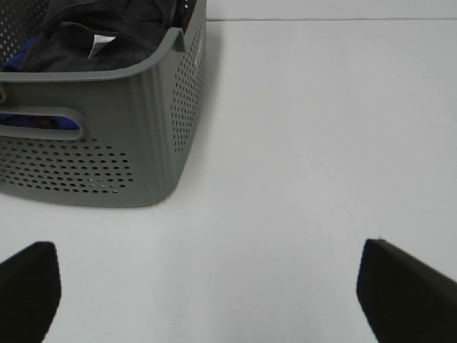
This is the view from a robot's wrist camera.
the grey perforated basket near (x=119, y=146) left/right of gripper = left
